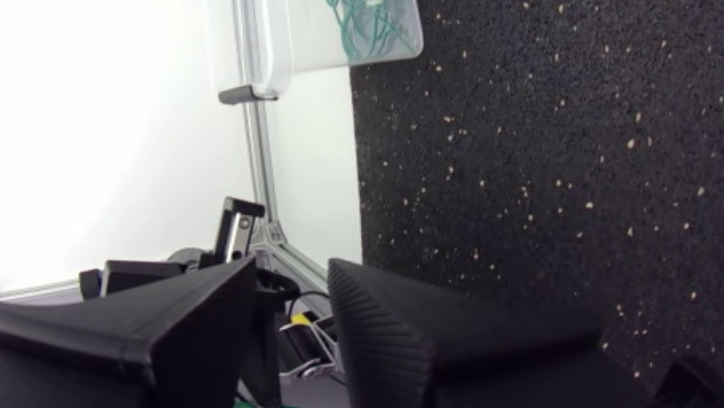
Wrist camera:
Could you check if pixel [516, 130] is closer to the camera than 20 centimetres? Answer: No
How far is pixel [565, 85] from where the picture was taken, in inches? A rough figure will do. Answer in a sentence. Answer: Relative to the camera, pixel [565, 85] sits at a depth of 9 inches.
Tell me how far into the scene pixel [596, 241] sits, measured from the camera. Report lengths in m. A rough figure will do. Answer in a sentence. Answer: The range from the camera to pixel [596, 241] is 0.25 metres.
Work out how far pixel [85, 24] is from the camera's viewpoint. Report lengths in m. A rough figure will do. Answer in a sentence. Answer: Pixel [85, 24] is at a depth of 0.51 metres.
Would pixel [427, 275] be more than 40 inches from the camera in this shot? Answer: No
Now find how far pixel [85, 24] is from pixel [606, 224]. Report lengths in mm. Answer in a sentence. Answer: Pixel [606, 224] and pixel [85, 24] sit about 867 millimetres from each other.
